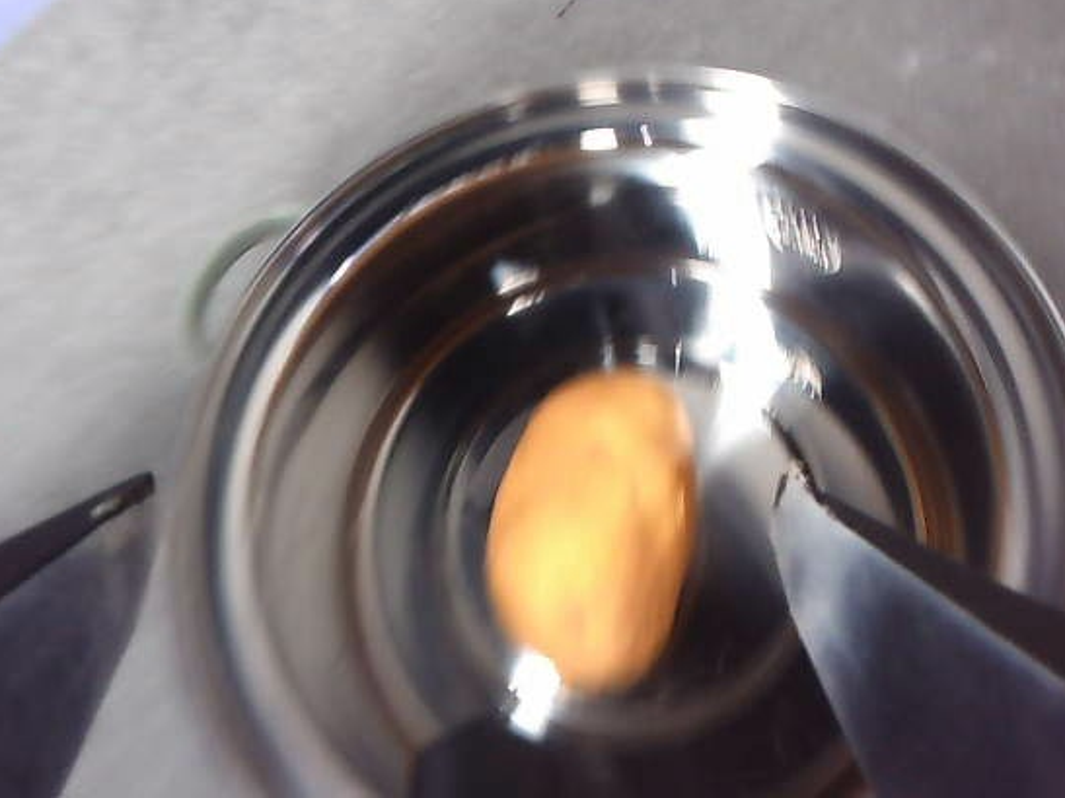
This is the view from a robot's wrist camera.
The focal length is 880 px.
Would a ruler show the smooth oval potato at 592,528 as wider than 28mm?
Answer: yes
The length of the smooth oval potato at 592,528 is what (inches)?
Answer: Around 3.7in, longest side.
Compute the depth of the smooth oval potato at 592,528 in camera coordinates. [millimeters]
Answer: Estimated at 248mm.
